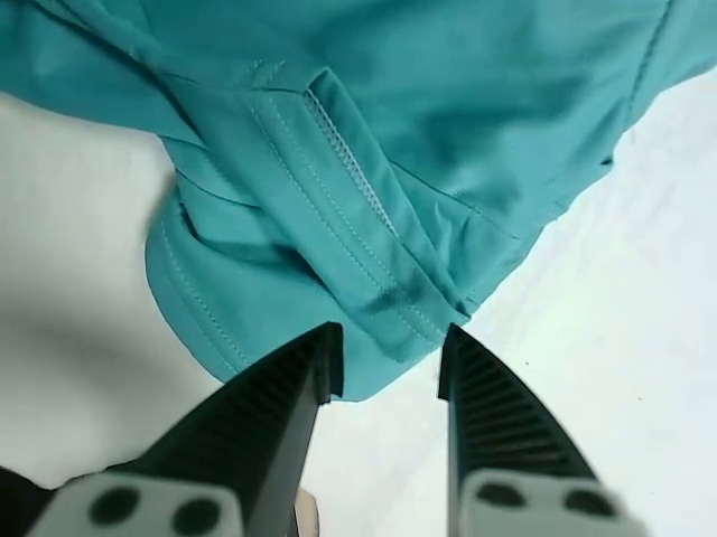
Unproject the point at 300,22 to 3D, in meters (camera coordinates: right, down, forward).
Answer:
(-0.023, -0.082, 0.168)

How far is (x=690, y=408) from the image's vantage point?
224 millimetres

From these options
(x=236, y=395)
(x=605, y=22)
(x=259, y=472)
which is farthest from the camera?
(x=605, y=22)

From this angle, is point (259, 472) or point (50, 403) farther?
point (50, 403)

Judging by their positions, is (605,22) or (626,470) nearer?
(605,22)

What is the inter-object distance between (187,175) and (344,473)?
0.15 metres

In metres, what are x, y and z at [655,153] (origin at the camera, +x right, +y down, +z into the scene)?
(0.105, -0.042, 0.186)

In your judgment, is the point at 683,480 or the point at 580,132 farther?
the point at 683,480

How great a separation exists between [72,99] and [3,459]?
168mm

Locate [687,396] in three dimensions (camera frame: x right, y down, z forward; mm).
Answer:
(139, 56, 222)

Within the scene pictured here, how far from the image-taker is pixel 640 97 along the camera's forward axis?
16.9cm

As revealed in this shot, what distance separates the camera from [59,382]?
0.709ft

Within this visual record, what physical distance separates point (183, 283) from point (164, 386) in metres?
0.06

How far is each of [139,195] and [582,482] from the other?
6.89 inches

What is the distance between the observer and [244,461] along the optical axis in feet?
0.28

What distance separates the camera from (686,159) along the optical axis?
18.7 cm

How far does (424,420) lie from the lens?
22.5 cm

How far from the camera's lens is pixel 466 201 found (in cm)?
17.0

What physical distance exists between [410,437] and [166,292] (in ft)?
0.40

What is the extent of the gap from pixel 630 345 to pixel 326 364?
0.15 metres

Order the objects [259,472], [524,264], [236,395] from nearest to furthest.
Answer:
[259,472] → [236,395] → [524,264]

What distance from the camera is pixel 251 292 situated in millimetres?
182

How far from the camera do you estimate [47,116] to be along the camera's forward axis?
0.594 ft
